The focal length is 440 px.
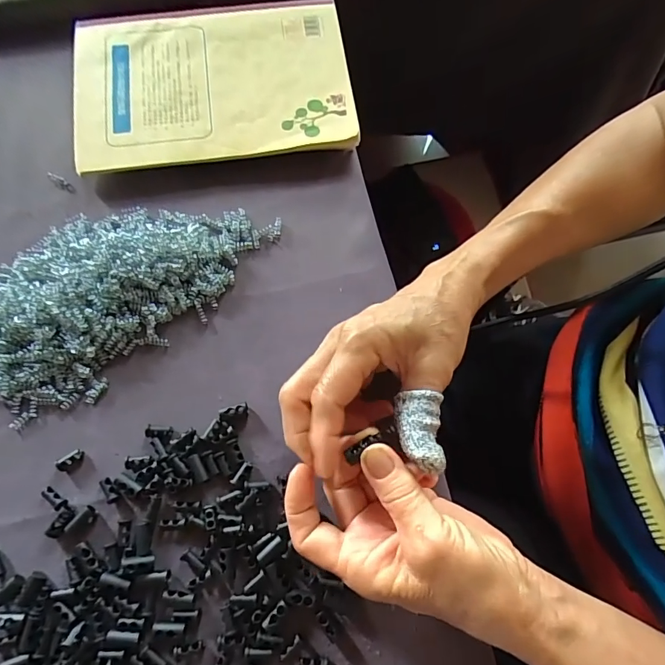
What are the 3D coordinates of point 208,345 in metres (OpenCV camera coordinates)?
(-0.084, 0.010, 0.295)

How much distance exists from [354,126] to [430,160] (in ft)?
1.671

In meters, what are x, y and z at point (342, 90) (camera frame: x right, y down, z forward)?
(0.007, -0.180, 0.349)

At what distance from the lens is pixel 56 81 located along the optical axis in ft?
1.191

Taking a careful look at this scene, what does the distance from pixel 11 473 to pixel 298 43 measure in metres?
0.376

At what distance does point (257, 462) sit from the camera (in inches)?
10.57

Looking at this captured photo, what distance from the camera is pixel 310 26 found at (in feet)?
1.228

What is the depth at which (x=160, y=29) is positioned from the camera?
36.9cm

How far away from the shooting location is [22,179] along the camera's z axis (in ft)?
1.108

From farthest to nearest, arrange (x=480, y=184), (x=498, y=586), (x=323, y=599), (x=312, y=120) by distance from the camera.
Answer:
(x=480, y=184) > (x=312, y=120) > (x=323, y=599) > (x=498, y=586)

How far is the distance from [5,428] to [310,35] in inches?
14.51

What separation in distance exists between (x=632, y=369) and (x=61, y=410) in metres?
0.382

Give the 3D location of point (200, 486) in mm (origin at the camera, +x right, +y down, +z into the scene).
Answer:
(-82, 96, 262)

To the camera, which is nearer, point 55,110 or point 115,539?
point 115,539

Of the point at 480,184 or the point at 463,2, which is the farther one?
the point at 480,184

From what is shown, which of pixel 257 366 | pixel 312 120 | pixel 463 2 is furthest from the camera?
pixel 463 2

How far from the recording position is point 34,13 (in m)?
0.374

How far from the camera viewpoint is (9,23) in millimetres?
374

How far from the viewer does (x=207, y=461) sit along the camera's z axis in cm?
26.4

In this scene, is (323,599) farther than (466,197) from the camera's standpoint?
No

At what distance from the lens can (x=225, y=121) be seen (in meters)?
0.341

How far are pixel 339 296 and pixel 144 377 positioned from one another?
0.142m

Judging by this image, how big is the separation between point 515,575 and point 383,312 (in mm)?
142
